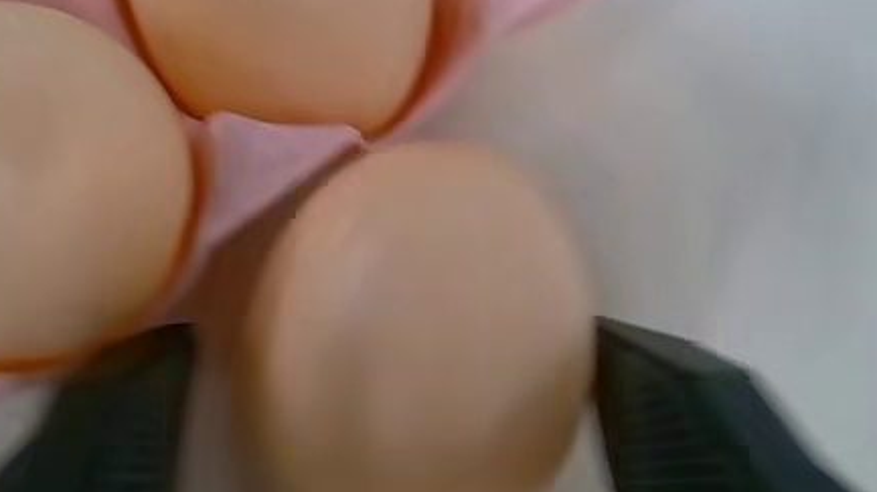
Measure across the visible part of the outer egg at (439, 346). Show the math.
Actual size ≈ 3.8 cm
Endpoints: (246, 346), (592, 346)
Apparent size = 592 - 246 = 346 px
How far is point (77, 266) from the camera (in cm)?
7.9
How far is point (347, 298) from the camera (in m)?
0.080
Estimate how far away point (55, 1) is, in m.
0.091
